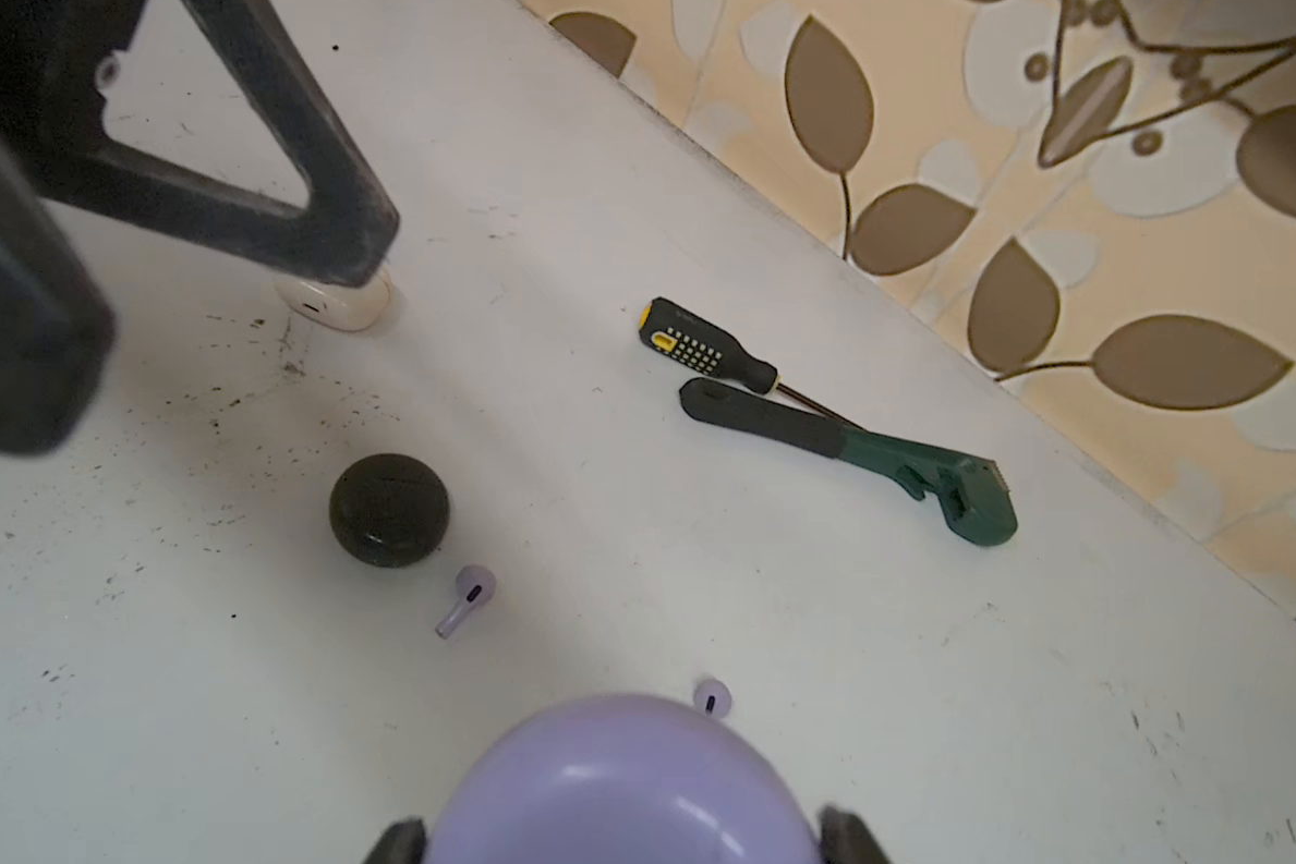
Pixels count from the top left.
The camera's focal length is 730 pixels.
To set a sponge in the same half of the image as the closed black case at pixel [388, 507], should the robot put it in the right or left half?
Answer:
Left
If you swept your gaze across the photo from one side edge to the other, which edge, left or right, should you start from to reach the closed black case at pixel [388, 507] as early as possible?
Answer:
Left
